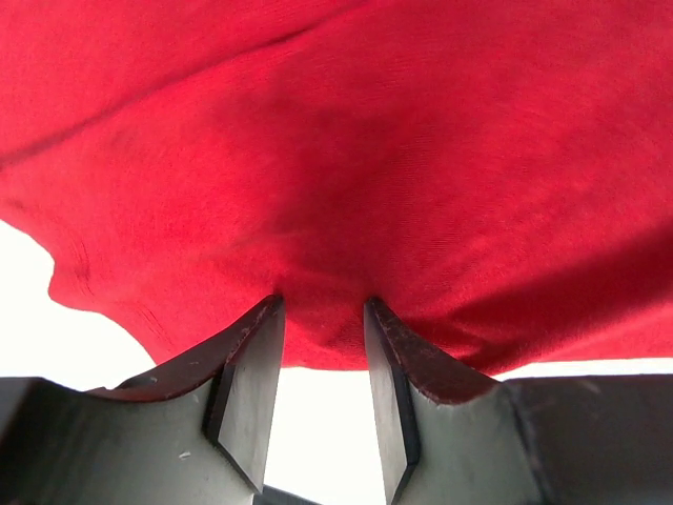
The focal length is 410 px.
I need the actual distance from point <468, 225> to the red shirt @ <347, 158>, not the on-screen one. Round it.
4cm
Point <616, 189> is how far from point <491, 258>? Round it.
4cm
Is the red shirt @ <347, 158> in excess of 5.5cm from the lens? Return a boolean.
True
